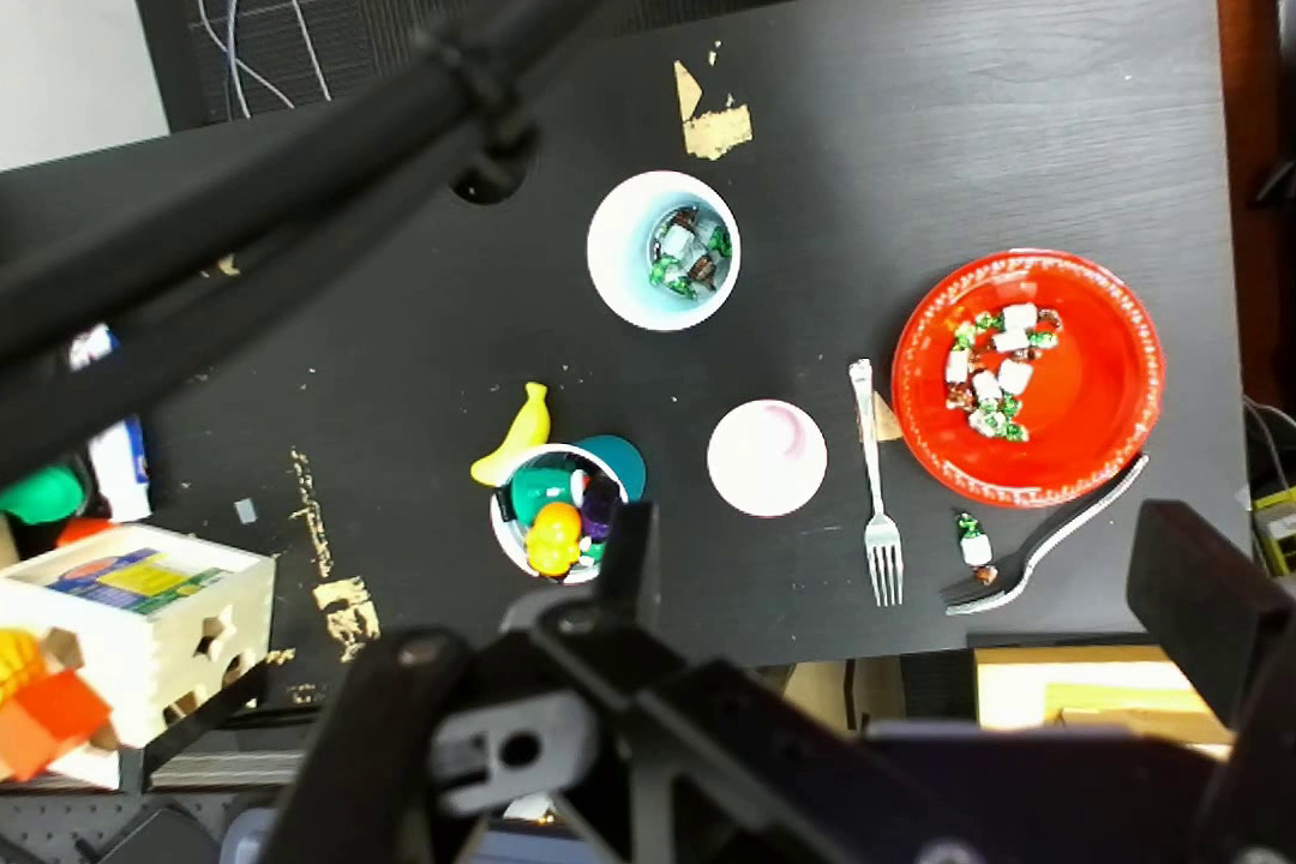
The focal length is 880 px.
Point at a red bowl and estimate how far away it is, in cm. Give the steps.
Position in the image: (1095, 388)
Edge pixels: (900, 421), (1156, 335)
Apparent size = √((1156 − 900)² + (421 − 335)²) = 270 px
True size ≈ 17.6 cm
Depth = focal length × true size ÷ apparent size = 880 × 17.6 ÷ 270 = 57.4 cm
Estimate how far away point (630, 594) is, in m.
0.126
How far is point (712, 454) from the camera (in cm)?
58.7
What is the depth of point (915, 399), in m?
0.623
